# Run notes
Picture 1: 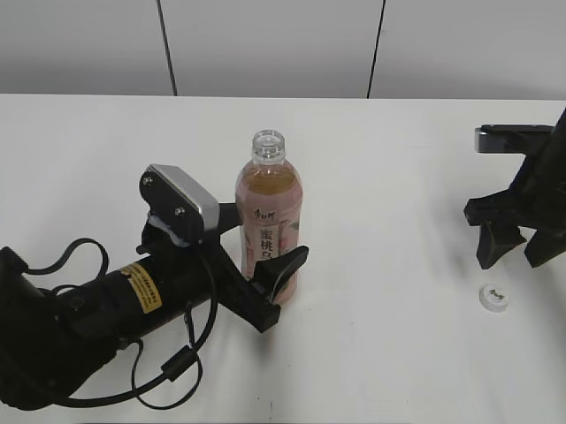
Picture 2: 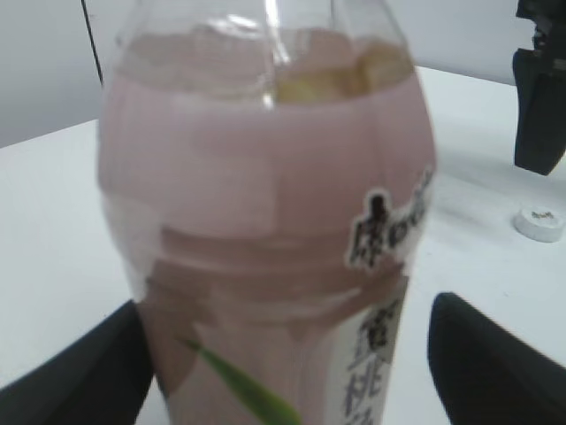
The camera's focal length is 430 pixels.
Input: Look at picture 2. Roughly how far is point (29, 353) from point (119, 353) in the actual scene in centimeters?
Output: ~16.2 cm
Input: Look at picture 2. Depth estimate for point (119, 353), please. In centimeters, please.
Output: ~9.6 cm
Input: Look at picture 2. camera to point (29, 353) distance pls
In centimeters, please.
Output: ~22.2 cm
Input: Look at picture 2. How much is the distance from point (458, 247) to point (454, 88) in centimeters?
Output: ~32.2 cm
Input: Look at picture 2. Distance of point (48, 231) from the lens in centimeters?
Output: ~31.1 cm
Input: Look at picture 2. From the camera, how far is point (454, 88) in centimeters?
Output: ~54.3 cm
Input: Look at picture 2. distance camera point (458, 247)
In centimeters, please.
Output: ~28.6 cm
